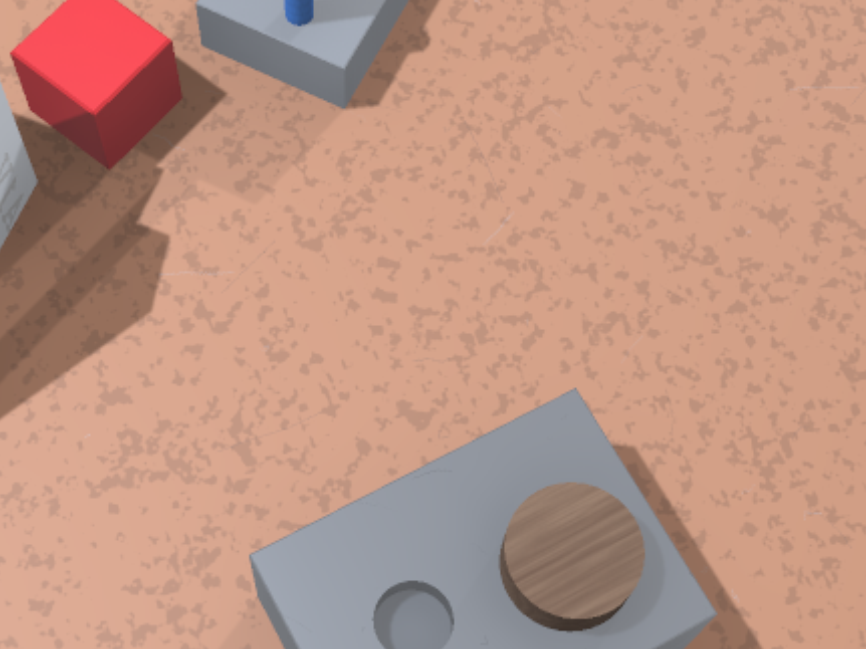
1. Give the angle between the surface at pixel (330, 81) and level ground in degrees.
About 90°.
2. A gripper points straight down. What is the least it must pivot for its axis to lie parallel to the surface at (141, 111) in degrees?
About 0°.
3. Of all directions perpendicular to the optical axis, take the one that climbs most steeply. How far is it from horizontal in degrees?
About 24°.
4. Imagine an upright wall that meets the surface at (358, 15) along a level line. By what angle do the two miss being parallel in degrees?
About 89°.
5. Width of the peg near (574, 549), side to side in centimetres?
About 4 cm.
